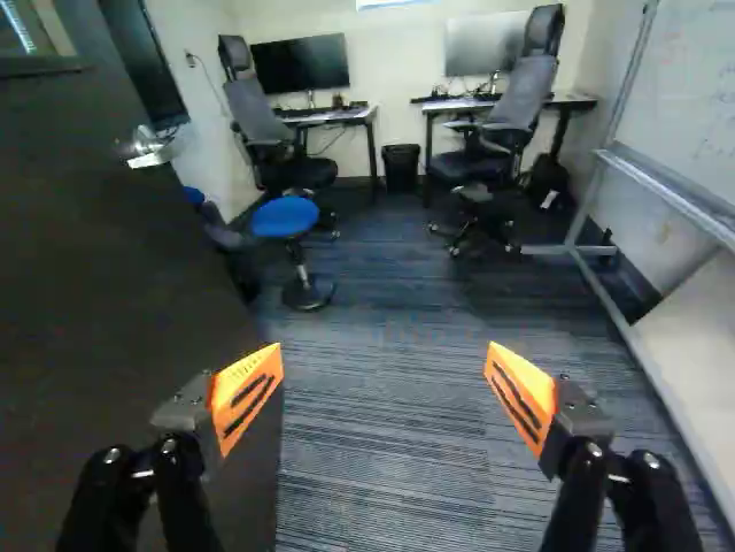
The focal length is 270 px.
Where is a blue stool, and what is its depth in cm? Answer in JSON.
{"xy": [284, 219], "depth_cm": 129.7}
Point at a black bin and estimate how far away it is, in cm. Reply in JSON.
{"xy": [402, 155], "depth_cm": 262.0}
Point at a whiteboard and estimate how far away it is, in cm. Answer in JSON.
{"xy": [678, 121], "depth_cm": 90.7}
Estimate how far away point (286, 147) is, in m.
2.02
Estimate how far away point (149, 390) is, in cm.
52.8
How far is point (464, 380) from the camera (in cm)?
118.6
